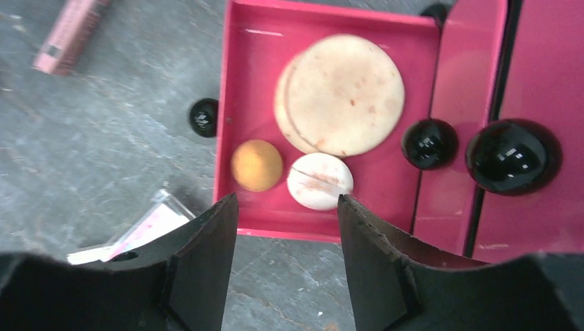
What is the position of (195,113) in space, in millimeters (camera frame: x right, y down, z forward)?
(-70, -39, 219)

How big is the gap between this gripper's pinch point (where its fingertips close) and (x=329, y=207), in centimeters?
10.2

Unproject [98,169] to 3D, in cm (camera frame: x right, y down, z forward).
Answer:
(-16.3, 0.3, 25.1)

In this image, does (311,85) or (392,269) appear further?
(311,85)

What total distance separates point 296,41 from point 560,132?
0.19 metres

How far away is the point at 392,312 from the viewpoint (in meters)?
0.07

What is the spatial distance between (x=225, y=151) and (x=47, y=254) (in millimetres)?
191

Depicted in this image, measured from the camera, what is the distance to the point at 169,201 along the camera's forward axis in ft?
0.76

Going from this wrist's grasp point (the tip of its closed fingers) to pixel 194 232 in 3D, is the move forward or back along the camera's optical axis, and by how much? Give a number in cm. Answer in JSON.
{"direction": "back", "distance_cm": 5.6}

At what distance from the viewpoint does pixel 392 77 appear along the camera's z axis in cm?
21.8

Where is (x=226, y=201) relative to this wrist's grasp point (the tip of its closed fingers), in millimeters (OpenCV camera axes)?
(-26, -2, -20)

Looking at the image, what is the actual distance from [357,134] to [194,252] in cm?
16.9

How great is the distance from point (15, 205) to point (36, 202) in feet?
0.06

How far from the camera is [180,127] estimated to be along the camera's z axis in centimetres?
25.1

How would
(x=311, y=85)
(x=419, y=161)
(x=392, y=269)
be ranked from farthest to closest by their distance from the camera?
(x=311, y=85)
(x=419, y=161)
(x=392, y=269)

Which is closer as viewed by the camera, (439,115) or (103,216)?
(439,115)

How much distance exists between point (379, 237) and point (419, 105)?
0.638 feet

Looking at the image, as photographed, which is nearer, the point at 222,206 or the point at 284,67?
the point at 222,206

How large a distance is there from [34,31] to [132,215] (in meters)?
0.16

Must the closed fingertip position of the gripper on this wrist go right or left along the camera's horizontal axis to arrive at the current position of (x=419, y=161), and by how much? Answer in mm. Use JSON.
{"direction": "right", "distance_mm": 75}

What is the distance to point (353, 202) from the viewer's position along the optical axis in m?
0.13

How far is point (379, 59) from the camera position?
0.22 metres

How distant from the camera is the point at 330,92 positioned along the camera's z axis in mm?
219

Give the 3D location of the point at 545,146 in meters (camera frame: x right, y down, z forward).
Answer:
(0.094, -0.007, 0.109)

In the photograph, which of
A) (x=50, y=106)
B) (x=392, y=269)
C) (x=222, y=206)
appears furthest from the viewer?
(x=50, y=106)

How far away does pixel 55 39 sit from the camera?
215 mm

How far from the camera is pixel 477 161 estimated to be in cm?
12.4
